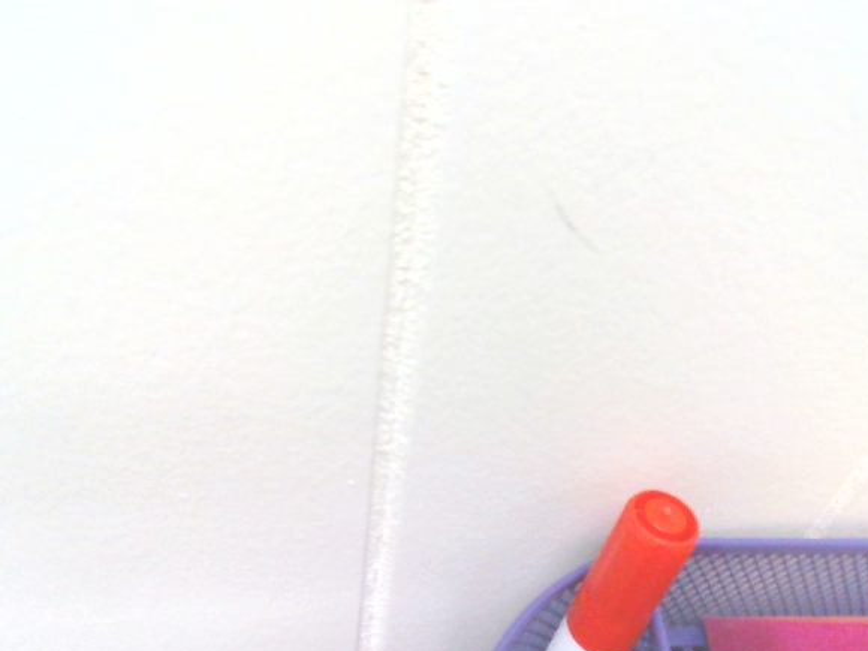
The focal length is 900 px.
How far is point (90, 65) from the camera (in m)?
0.099
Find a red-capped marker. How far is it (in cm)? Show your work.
Pixel: (653, 538)
Opposite edges: (575, 597), (640, 634)
Apparent size = √((640 − 575)² + (634 − 597)²) = 75 px
Real size ≈ 1.4 cm
Distance = focal length × real size ÷ apparent size = 900 × 1.4 ÷ 75 = 16.8 cm
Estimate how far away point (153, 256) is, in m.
0.119
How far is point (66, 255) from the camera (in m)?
0.116
